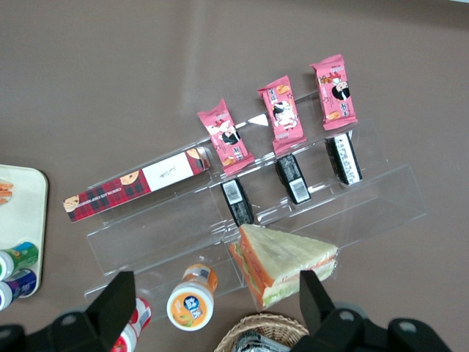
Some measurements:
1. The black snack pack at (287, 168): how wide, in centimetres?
Width-wise, the black snack pack at (287, 168) comes in at 3.1 centimetres.
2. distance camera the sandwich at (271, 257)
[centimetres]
The range from the camera to the sandwich at (271, 257) is 33.3 centimetres.
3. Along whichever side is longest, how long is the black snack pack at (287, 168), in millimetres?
The length of the black snack pack at (287, 168) is about 71 millimetres.
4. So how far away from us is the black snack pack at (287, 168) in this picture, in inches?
The estimated depth of the black snack pack at (287, 168) from the camera is 16.2 inches.
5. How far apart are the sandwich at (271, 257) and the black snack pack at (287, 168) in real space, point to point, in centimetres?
The real-world distance between the sandwich at (271, 257) and the black snack pack at (287, 168) is approximately 13.6 centimetres.
